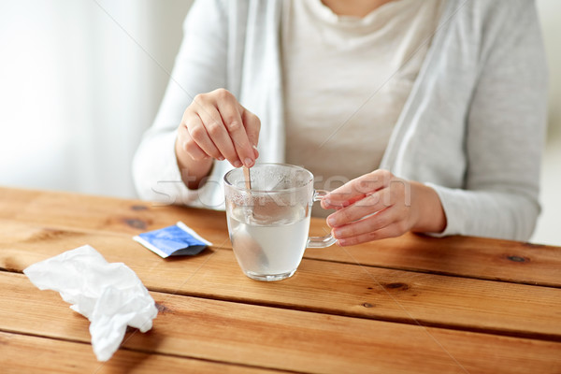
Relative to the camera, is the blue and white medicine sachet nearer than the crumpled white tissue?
no
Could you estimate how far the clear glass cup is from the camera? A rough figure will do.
approximately 71 centimetres
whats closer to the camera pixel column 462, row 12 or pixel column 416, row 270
pixel column 416, row 270
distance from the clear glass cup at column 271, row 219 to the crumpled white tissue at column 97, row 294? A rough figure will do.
approximately 17 centimetres
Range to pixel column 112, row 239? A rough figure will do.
approximately 81 centimetres
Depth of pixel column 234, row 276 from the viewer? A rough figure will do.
approximately 73 centimetres
